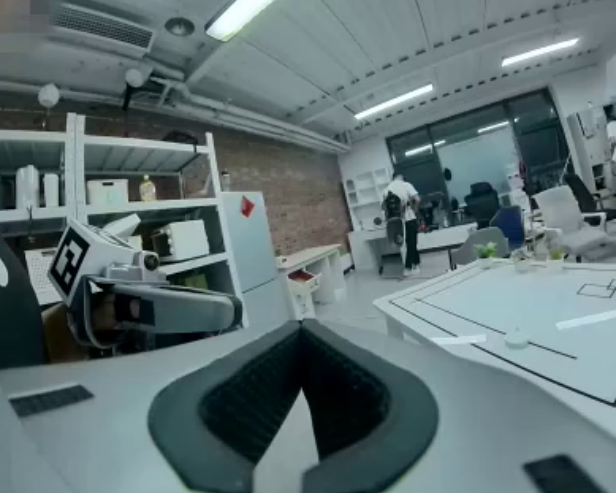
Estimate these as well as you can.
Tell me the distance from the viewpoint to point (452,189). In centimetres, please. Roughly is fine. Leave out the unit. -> 435
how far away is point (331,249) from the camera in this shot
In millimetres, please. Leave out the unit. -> 3328
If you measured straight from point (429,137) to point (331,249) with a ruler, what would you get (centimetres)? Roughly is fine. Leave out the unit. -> 335
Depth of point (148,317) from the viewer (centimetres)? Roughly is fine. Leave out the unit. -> 16
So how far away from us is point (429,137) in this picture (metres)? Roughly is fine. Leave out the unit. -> 4.34
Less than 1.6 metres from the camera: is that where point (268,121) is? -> no
